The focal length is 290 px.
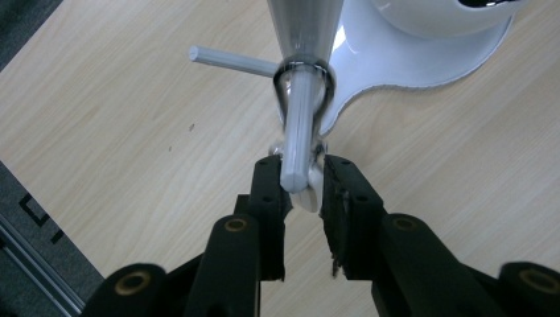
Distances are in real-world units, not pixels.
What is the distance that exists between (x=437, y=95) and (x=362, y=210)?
255 mm

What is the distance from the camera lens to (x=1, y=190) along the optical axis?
1.01m

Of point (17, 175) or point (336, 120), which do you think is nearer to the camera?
point (336, 120)

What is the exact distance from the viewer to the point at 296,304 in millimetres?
294

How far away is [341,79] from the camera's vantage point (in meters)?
0.28

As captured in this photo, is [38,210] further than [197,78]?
Yes

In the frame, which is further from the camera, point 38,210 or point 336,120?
point 38,210

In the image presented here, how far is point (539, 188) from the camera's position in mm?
269

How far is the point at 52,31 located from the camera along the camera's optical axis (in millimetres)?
319

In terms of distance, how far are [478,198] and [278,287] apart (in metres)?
0.22

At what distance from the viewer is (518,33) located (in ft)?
0.89

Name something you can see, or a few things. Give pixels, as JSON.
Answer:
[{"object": "metal ring", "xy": [284, 79]}, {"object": "thin white peg", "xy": [300, 126]}]

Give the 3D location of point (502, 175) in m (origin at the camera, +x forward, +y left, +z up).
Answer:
(0.272, -0.213, -0.016)

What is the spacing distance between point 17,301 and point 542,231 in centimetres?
146.4

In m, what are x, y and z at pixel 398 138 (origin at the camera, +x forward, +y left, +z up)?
(0.282, -0.116, 0.020)

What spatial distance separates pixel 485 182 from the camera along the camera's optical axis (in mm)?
274

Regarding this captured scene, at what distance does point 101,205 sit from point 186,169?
0.11 metres

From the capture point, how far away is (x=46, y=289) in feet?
3.29
